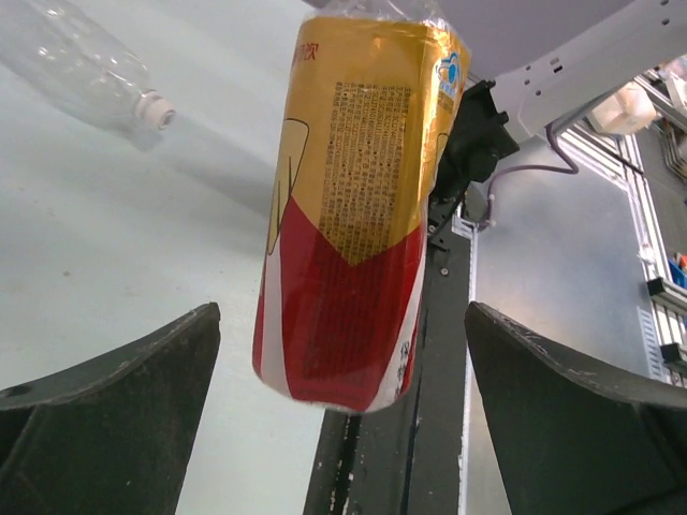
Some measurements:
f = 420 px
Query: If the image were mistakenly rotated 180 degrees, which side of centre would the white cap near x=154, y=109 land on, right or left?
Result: right
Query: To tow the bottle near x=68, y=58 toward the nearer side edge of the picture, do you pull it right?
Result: no
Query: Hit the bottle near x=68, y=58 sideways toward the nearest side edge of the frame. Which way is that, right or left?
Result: left
